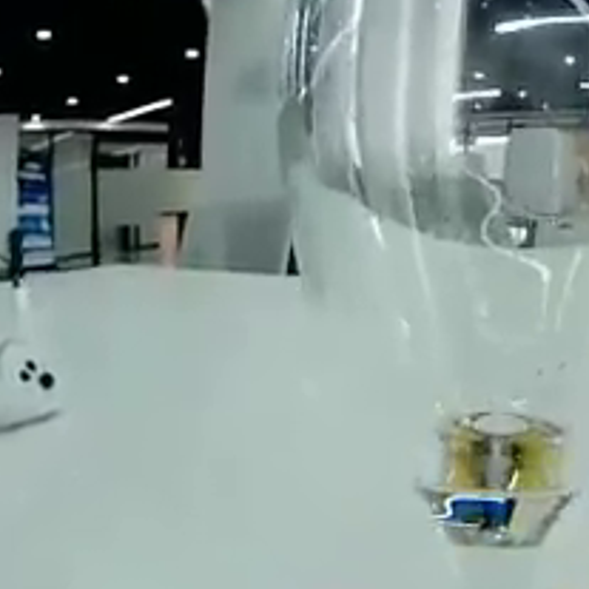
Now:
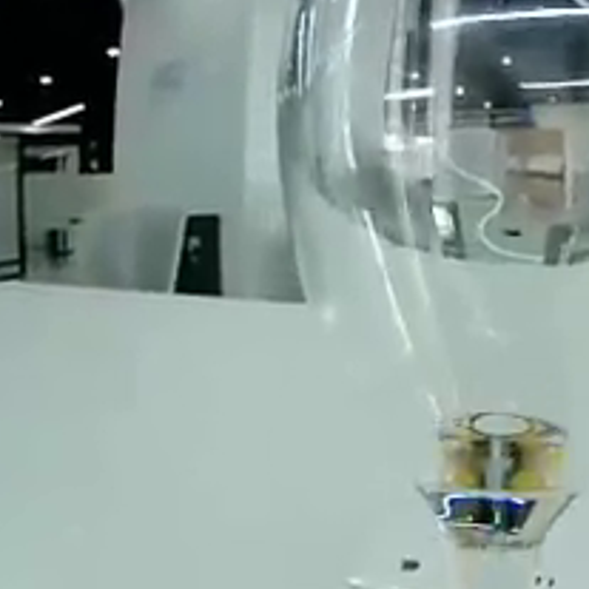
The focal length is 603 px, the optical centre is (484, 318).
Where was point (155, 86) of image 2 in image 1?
[239, 88]
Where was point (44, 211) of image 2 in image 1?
[116, 207]
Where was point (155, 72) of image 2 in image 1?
[239, 74]
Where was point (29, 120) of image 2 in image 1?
[104, 118]
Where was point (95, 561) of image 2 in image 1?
[316, 439]
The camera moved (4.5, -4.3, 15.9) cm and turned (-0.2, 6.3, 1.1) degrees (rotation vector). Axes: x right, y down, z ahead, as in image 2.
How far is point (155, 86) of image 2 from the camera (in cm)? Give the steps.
Match in image 1: (239, 88)
Lens distortion: too large to triangulate
Depth ≈ 239.4 cm
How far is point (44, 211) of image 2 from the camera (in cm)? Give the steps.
Match in image 1: (116, 207)
Lens distortion: too large to triangulate
Depth ≈ 620.8 cm
